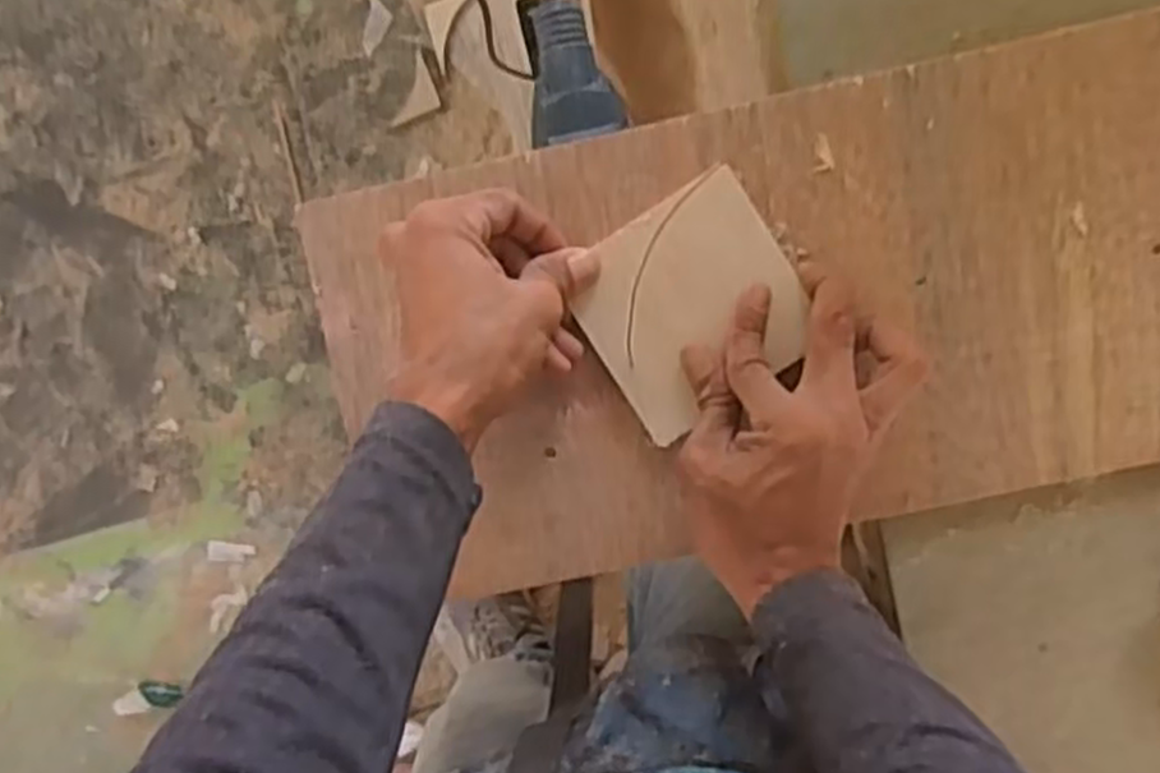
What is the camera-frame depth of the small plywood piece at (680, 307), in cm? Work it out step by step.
Opposite edges: (604, 367), (785, 250)
Actual size parallel to the image plane ≈ 10.4 cm
Apparent size = √((785 − 604)² + (367 − 250)²) = 216 px
Focal length ≈ 1000 px
Distance = focal length × actual size / apparent size = 1000 × 10.4 / 216 = 48.1 cm
